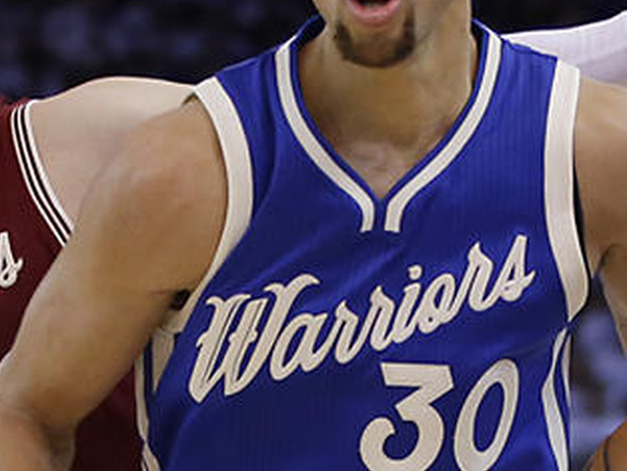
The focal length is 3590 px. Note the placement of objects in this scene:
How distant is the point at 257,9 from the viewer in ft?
97.0

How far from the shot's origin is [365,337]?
16.2ft

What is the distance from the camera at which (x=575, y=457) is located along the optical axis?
17852mm

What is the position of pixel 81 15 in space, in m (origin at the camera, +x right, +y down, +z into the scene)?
(-1.97, -1.87, 30.43)

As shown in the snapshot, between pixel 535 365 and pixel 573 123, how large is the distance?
1.18ft

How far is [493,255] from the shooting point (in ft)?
16.3

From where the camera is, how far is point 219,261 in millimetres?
4975

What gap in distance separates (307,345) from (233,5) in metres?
25.2

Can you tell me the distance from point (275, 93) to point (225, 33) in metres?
24.2

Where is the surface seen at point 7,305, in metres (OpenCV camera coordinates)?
(-0.54, 0.12, 6.35)

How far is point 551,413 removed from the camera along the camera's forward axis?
207 inches

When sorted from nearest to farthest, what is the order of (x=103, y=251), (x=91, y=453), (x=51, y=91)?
1. (x=103, y=251)
2. (x=91, y=453)
3. (x=51, y=91)

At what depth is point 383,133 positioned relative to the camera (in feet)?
16.8

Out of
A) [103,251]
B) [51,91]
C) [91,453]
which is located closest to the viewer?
[103,251]

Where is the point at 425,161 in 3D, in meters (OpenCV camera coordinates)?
(0.16, -0.10, 5.05)

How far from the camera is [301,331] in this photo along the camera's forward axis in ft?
16.3

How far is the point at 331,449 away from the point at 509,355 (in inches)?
11.5

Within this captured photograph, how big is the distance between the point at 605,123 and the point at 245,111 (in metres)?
0.51

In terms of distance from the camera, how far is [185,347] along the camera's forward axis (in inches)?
201

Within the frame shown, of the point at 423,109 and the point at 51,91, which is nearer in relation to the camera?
the point at 423,109

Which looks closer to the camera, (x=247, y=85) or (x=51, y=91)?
(x=247, y=85)

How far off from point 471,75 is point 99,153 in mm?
1368
